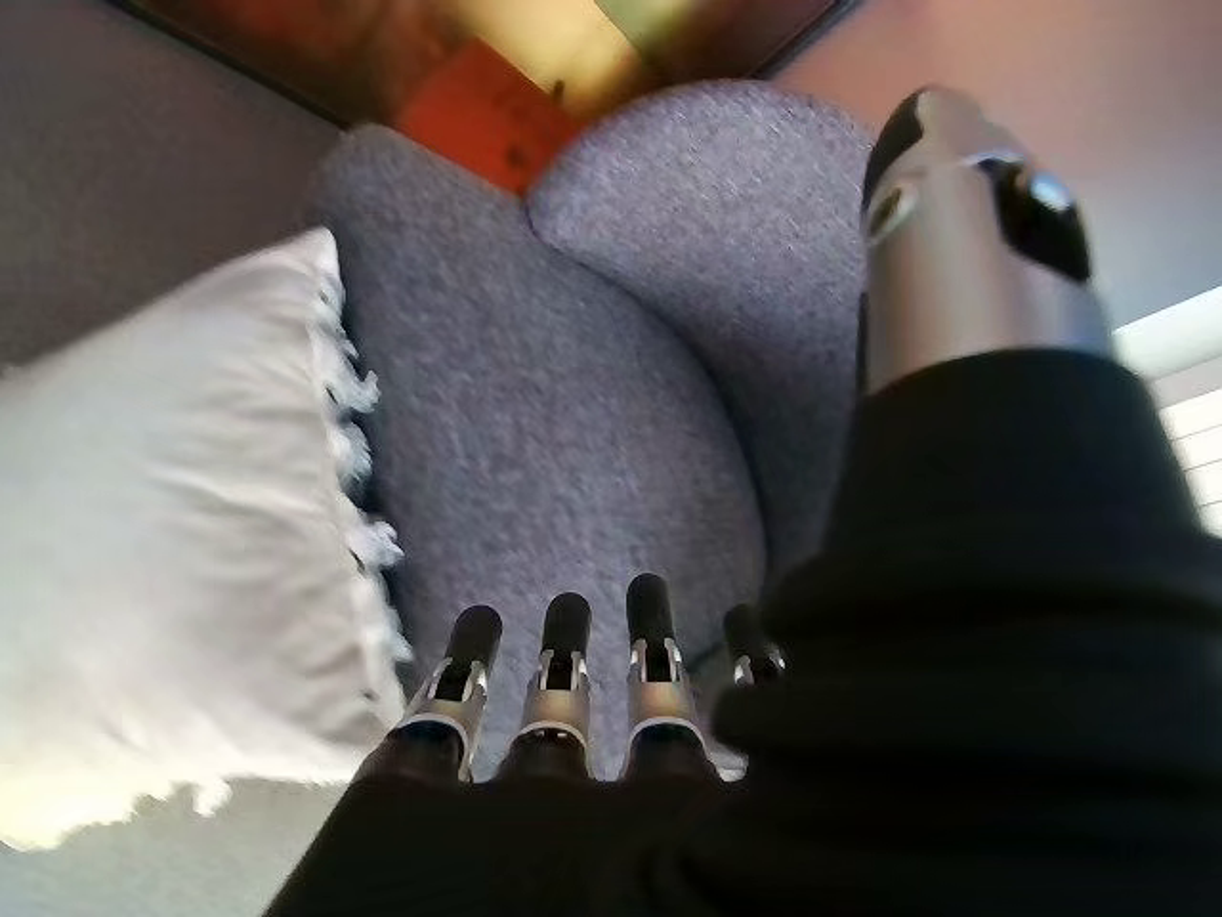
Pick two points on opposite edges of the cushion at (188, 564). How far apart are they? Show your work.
Actual span: about 36.4 cm
Opposite edges: (171, 292), (204, 807)
Span in pixels = sqrt((204 - 171)^2 + (807 - 292)^2) = 516 px
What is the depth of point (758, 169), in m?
0.653
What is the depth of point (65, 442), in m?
0.376
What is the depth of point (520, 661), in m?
0.421
